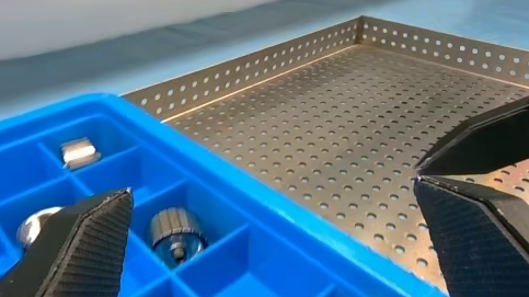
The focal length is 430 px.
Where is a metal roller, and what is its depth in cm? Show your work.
Position in the image: (177, 236)
Endpoints: (154, 247), (196, 222)
Apparent size = sqrt((196 - 154)^2 + (247 - 222)^2) = 49 px
True size ≈ 2.6 cm
Depth = focal length * true size / apparent size = 430 * 2.6 / 49 = 22.8 cm
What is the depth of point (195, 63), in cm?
55.8
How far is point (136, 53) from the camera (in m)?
0.58
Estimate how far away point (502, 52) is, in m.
0.48
